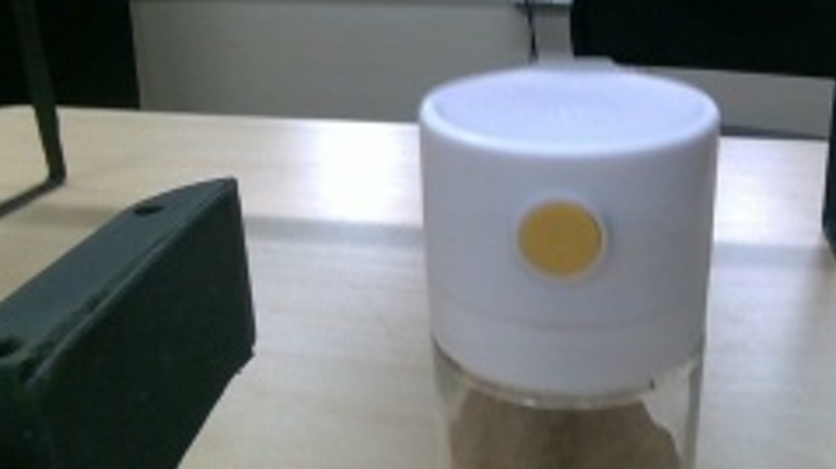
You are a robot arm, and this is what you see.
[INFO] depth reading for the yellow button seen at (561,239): 13 cm
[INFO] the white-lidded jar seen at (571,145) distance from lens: 13 cm
